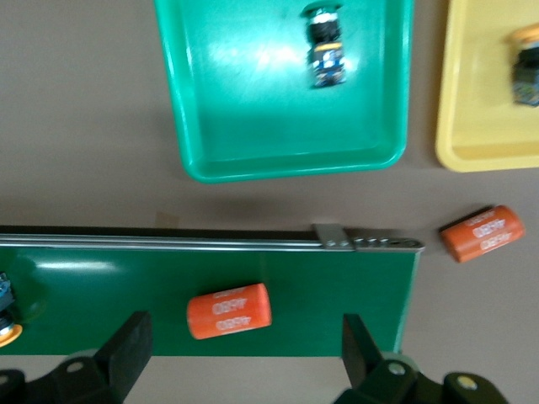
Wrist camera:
Input: Moving the yellow tray near column 487, row 132 toward the green tray near column 253, row 121: is that a move to the left or to the right in this view?
Output: Left.
Input: Should the gripper be moved down or up in the picture so that it moves away from the yellow tray near column 487, row 132?
Output: Down.
Input: Down or up — which way should the gripper shift in the frame to retreat from the green tray near column 253, row 121?
Output: Down.
